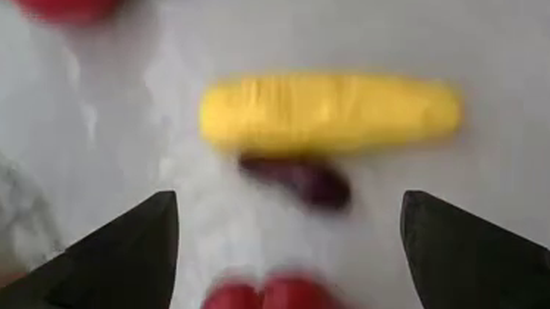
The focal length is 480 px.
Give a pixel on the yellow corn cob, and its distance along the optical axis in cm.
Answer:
(330, 112), 20.9 cm

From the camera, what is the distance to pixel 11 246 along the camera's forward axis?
0.252 metres

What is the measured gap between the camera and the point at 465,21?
0.810 feet

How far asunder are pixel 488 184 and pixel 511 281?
16.2 cm

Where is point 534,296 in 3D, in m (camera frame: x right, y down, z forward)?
(0.035, 0.019, 0.067)

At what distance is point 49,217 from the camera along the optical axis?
0.833 ft

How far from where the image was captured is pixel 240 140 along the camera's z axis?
217 mm

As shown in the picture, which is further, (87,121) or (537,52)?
(87,121)

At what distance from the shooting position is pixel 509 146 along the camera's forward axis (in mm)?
224

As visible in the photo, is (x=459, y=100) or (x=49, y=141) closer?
(x=459, y=100)

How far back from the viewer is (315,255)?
22.4 cm

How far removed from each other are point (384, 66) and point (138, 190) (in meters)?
0.143

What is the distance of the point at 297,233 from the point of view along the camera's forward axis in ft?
0.749

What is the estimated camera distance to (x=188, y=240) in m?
0.237

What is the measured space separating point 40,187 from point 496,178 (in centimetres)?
23.5

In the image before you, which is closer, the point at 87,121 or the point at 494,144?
the point at 494,144

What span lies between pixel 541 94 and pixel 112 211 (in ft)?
0.720

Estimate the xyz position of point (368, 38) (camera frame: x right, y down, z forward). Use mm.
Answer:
(49, -61, 253)
